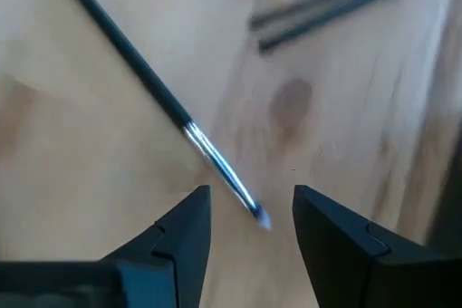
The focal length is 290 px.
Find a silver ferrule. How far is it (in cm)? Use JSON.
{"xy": [193, 132], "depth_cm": 12.1}
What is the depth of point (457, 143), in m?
0.14
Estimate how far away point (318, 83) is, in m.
0.14
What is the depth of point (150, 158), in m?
0.12
